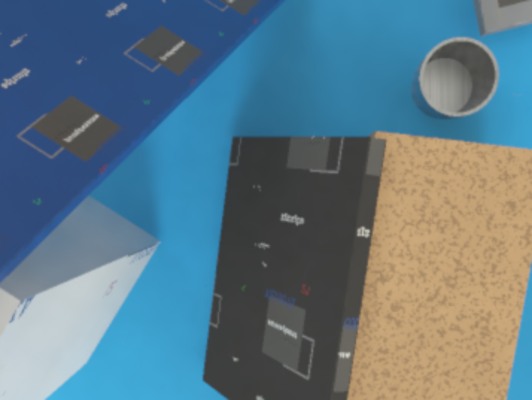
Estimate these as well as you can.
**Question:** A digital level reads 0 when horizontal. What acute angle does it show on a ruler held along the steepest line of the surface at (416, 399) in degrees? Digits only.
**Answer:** 0

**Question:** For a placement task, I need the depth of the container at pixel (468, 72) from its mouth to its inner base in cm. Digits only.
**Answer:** 3

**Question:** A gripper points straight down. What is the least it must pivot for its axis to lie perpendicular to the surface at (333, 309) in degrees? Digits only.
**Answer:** 58

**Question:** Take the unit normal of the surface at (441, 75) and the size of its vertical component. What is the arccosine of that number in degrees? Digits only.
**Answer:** 0

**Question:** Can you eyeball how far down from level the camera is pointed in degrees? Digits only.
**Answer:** 88

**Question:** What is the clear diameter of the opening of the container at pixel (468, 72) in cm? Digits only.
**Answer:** 3

